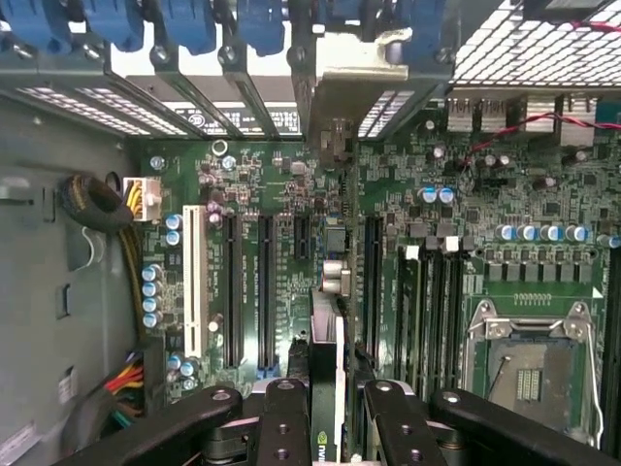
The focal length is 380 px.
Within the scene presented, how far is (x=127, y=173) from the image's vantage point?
22.1cm

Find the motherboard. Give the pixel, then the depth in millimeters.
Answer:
(282, 185), 221 millimeters

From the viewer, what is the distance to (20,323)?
0.144 metres

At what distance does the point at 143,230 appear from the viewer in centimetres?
22.3

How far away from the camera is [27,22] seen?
99 millimetres

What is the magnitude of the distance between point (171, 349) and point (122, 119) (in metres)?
0.132

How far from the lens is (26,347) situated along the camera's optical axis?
0.147 metres

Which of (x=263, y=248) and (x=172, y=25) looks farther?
(x=263, y=248)

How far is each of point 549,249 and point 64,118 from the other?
10.21 inches

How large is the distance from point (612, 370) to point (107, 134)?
12.38 inches

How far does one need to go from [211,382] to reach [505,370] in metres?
0.176

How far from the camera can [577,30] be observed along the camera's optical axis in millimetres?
122

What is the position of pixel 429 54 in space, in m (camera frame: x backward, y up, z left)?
(-0.108, 0.052, -0.034)

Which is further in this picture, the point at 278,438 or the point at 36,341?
the point at 36,341

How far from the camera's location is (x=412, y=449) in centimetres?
7.6

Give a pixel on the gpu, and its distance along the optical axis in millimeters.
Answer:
(325, 360), 127 millimeters

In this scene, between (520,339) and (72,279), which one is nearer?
(72,279)

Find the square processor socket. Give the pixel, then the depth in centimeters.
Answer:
(529, 373), 22.5 centimeters

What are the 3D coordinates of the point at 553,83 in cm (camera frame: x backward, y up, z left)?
(-17.3, 7.1, -11.2)

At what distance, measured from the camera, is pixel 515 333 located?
0.223 meters
